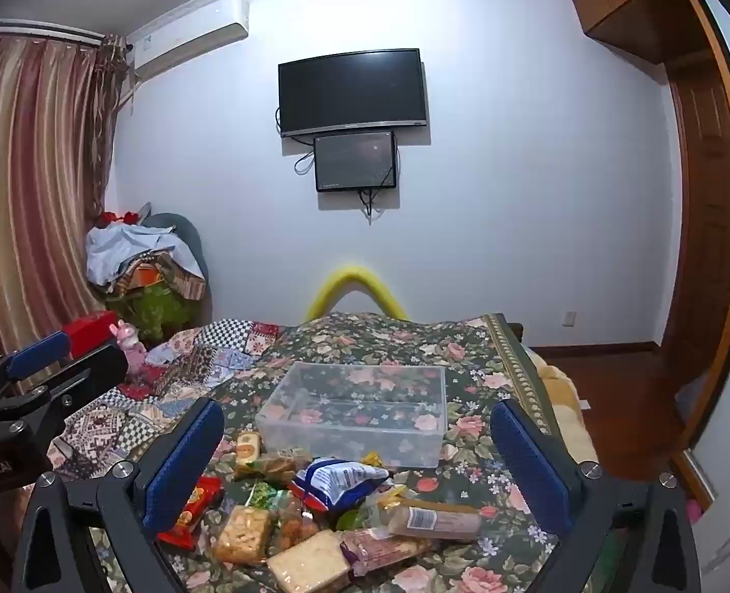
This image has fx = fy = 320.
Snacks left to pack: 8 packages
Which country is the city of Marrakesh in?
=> Morocco
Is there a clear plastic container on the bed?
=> Yes, a clear plastic container is sitting on the flowered bedspread.
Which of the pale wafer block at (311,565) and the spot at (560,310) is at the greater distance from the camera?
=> The spot at (560,310).
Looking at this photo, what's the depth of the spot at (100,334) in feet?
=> 2.9 ft.
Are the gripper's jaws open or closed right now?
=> The gripper is open, with its blue-padded jaws spread wide apart.
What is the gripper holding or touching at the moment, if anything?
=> The gripper isn't holding anything.
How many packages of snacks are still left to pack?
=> 8 packages
